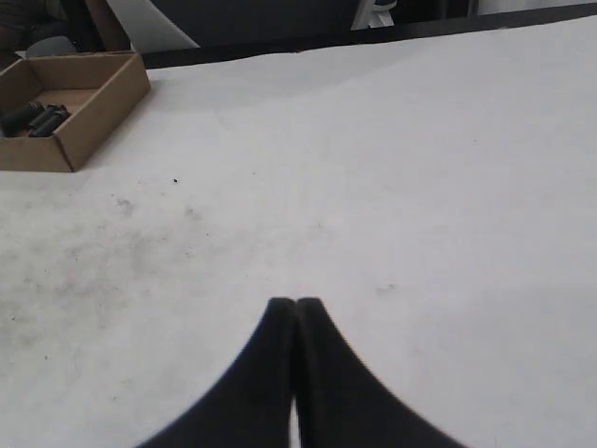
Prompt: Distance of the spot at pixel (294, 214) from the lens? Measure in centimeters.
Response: Close to 32.9 centimeters.

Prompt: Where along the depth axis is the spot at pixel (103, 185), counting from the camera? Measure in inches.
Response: Roughly 15.1 inches from the viewpoint.

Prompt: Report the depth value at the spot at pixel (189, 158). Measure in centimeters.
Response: Its depth is about 39.7 centimeters.

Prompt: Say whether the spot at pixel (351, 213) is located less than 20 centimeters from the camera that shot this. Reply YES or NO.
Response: NO

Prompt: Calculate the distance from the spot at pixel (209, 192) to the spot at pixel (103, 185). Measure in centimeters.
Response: 9.6 centimeters or so.

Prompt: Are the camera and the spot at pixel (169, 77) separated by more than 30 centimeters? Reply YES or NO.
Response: YES

